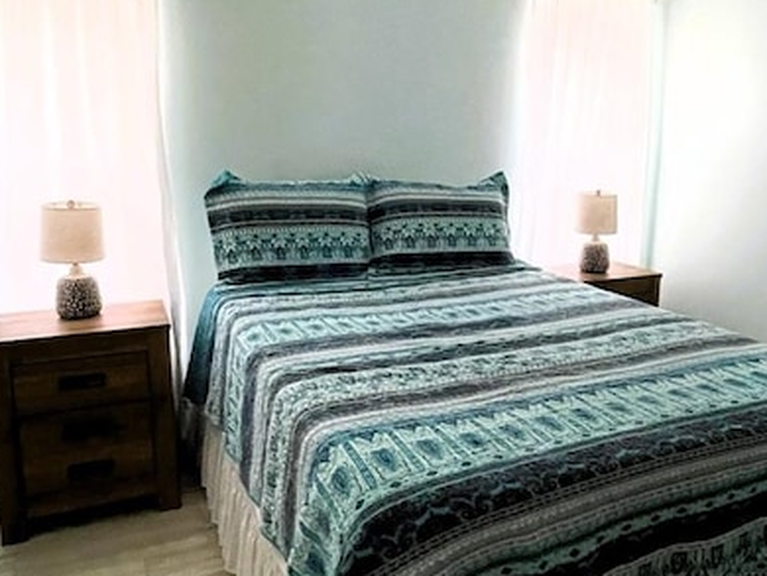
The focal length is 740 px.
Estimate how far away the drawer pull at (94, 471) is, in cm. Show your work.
Edge pixels: (67, 476), (115, 465)
Real size: about 17.5 cm
Size in the image = sqrt((115 - 67)^2 + (476 - 465)^2) = 49 px
Distance = focal length * real size / size in the image = 740 * 17.5 / 49 = 264.3 cm
